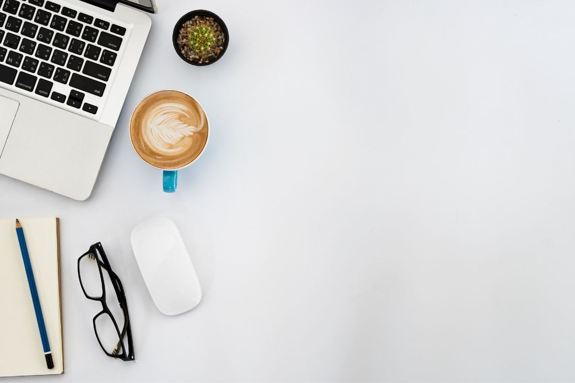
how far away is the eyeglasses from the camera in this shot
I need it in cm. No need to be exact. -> Around 72 cm.
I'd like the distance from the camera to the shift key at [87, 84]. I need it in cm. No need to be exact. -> It's roughly 68 cm from the lens.
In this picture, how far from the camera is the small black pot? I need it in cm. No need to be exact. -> It's roughly 69 cm from the lens.
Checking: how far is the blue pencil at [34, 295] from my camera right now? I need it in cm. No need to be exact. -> Looks like 70 cm.
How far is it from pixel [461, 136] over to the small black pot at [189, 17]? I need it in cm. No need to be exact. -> About 35 cm apart.
